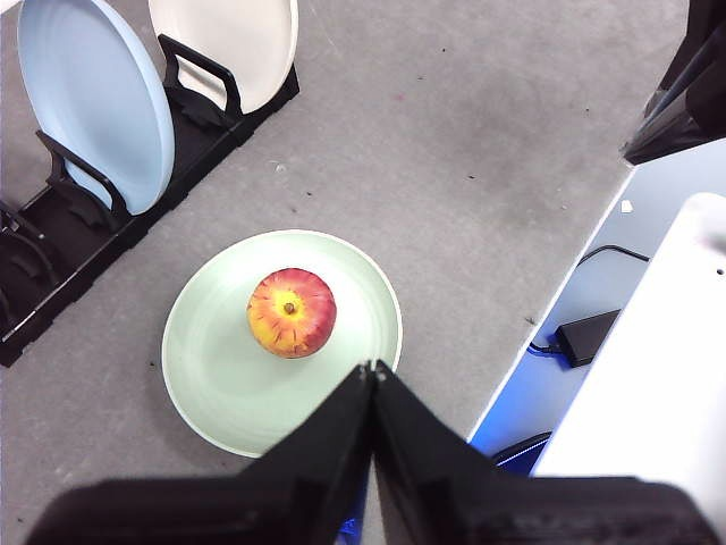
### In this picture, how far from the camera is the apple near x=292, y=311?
39.7 cm.

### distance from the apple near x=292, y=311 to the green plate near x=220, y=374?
10.0 cm.

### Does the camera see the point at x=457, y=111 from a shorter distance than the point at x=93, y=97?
No.

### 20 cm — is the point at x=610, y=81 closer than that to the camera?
No.

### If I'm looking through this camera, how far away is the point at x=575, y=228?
49.7 cm.

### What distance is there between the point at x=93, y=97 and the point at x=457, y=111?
36.6 cm.

